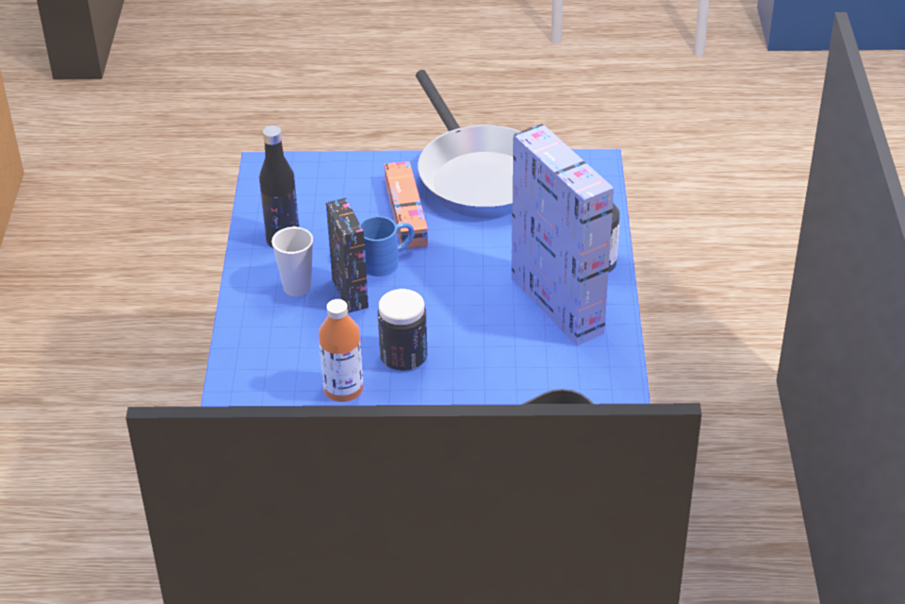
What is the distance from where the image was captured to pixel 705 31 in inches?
172.77

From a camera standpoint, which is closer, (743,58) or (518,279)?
(518,279)

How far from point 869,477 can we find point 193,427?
1.155m

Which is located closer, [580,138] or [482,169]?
[482,169]

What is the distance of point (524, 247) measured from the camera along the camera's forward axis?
9.041ft

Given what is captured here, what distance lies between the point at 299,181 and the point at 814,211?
0.953 meters

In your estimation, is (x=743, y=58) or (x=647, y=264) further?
(x=743, y=58)

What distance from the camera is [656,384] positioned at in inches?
138.72

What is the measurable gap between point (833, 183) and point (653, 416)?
1.002m

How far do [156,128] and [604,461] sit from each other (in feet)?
7.732

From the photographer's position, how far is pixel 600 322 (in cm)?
271.4

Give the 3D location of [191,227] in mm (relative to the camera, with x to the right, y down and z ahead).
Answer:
(-609, -173, 3931)

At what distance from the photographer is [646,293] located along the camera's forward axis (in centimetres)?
373.6

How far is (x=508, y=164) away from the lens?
307.5cm

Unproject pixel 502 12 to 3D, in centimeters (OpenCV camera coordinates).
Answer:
(13.8, -79.2, 460.7)

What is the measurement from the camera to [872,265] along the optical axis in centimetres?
266.7

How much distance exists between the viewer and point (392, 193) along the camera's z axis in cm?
295.5
